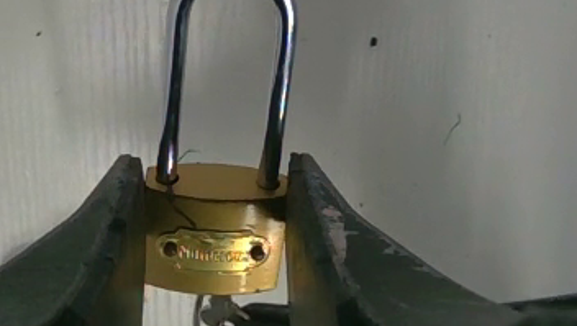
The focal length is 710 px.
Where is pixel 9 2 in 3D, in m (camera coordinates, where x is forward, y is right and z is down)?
(0.260, -0.108, -0.062)

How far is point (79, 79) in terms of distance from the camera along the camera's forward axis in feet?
0.918

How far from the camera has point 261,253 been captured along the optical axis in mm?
151

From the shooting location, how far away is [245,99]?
1.021 feet

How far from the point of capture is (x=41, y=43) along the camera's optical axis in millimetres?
269

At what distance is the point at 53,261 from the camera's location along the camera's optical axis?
0.091m

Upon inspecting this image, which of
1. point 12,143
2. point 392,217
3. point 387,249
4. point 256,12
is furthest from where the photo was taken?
point 392,217

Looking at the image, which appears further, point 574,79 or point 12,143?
point 574,79

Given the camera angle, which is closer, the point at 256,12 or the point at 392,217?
the point at 256,12

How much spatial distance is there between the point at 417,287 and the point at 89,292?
39 mm

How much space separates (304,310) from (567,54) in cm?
29.6

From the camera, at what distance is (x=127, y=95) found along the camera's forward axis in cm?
29.0

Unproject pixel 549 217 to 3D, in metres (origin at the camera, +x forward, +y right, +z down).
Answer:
(0.404, 0.141, 0.028)

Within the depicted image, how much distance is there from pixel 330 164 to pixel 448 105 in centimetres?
6.7

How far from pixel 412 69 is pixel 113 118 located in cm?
14.2

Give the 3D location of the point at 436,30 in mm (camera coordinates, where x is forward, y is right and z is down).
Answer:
(338, 70, -63)

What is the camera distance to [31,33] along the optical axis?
267mm

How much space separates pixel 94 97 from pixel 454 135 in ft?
0.589

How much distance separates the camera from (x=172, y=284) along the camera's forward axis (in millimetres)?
151

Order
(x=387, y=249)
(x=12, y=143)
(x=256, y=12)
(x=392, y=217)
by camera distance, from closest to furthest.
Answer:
(x=387, y=249)
(x=12, y=143)
(x=256, y=12)
(x=392, y=217)

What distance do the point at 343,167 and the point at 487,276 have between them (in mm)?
114

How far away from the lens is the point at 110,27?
0.912 ft

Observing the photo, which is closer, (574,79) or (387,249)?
(387,249)
